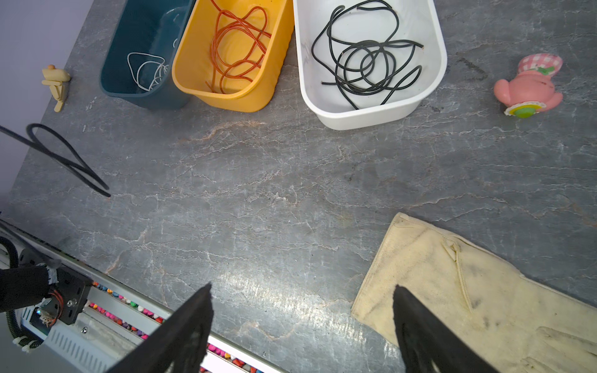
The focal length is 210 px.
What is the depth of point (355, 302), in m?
0.25
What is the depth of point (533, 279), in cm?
22.1
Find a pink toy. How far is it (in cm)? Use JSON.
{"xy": [529, 95], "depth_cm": 22.6}
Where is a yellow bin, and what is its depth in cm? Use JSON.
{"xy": [245, 96], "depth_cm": 29.2}
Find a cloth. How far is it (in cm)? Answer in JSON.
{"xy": [525, 327], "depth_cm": 20.7}
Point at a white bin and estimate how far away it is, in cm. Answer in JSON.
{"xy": [359, 26], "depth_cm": 32.9}
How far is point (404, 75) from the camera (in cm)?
29.3
